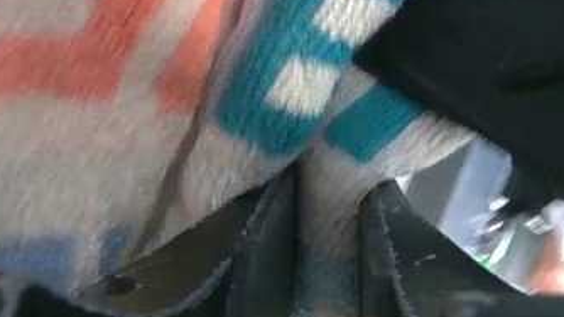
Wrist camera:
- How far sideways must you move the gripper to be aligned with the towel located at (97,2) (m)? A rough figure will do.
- 0.03 m to the left
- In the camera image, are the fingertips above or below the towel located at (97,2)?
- below
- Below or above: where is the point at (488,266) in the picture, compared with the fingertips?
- below
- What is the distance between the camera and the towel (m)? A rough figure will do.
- 0.10 m
